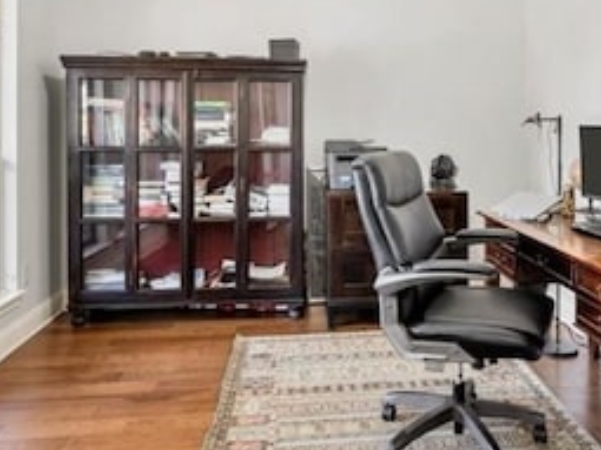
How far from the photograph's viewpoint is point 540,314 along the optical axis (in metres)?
2.22

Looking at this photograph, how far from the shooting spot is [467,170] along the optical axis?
13.9 ft

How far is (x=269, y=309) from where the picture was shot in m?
3.99

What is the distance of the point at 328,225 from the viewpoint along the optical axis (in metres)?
3.73

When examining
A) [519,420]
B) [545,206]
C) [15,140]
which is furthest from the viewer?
[15,140]

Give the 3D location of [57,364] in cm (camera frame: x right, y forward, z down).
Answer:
(-111, 336, 62)

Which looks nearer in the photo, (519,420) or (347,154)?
(519,420)

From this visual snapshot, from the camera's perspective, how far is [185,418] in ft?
8.87

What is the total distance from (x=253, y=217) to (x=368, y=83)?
3.80 feet

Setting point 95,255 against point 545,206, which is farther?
point 95,255

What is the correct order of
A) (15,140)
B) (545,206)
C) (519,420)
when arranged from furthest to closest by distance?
(15,140) → (545,206) → (519,420)

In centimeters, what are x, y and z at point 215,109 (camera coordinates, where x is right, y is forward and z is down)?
(-47, 381, -69)

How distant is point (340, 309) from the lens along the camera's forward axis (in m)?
3.77

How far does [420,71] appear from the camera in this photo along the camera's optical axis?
415 cm

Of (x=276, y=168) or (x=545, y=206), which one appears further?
(x=276, y=168)

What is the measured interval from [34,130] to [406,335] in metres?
2.55

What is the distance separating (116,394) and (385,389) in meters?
1.12

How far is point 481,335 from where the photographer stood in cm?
204

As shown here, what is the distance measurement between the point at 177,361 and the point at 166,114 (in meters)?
1.42

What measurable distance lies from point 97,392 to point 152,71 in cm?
174

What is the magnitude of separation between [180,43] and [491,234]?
245 cm

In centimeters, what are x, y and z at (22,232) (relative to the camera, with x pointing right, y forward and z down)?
(-142, 364, 0)

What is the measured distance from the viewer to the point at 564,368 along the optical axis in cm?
296
